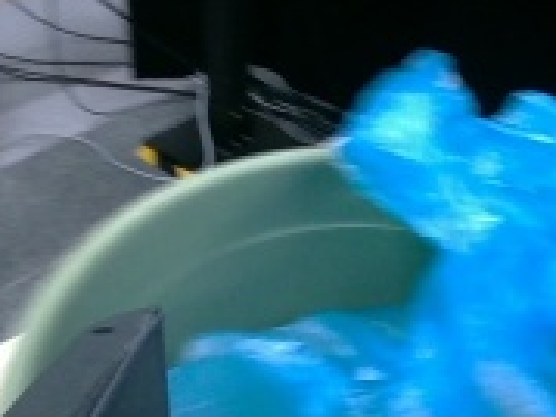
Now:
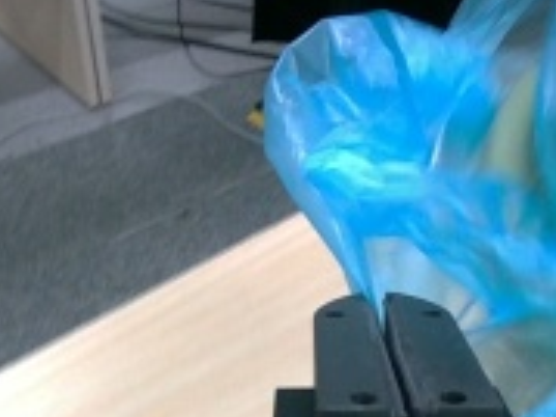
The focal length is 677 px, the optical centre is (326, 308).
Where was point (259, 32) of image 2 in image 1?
[140, 69]
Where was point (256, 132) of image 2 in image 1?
[144, 168]
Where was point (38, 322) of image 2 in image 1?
out of view
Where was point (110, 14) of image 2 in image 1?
out of view
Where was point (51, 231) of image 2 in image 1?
out of view
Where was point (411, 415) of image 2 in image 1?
on the gripper
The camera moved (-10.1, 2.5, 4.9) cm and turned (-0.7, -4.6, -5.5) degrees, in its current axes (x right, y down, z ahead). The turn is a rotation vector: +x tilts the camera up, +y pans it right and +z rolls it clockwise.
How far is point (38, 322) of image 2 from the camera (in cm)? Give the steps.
Same point in image 1: out of view, so can't triangulate
Depth ≈ 114.9 cm
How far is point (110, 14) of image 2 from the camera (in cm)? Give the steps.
Same point in image 1: out of view, so can't triangulate
Depth ≈ 189.6 cm
